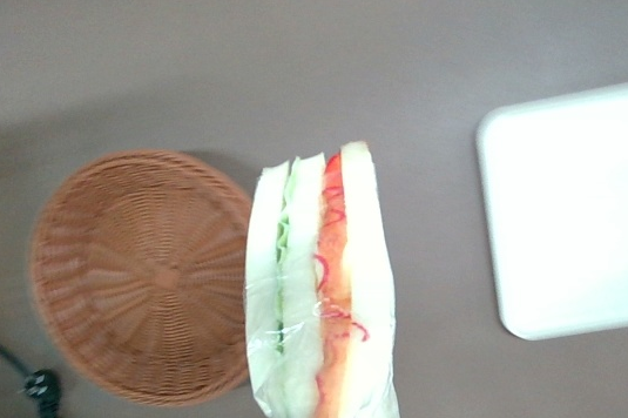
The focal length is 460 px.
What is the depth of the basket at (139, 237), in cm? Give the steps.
Physical size ≈ 28.7 cm
Edge pixels: (137, 400), (141, 150)
Size in the image = sqrt((141 - 137)^2 + (400 - 150)^2) = 250 px
Distance from the camera = focal length * physical size / size in the image = 460 * 28.7 / 250 = 52.8 cm
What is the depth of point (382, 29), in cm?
49.4
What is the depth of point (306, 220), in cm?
15.0
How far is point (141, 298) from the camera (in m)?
0.554
